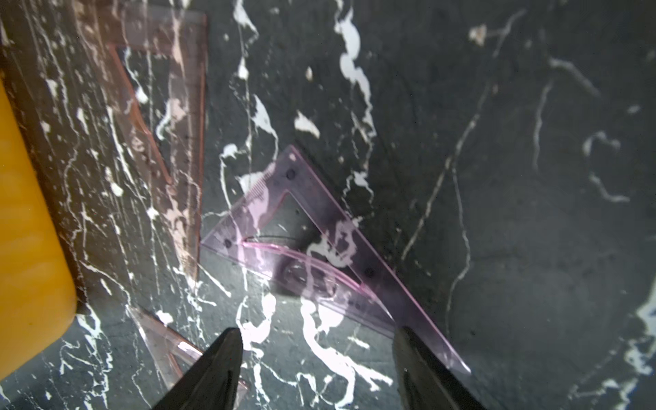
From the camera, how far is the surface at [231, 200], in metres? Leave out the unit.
0.106
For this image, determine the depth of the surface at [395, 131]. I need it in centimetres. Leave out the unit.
8.2
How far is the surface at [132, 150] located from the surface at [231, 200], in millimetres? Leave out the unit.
55
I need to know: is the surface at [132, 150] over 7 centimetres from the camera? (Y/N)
Y
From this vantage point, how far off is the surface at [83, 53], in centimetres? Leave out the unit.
10.5
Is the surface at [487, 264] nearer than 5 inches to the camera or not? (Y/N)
Y
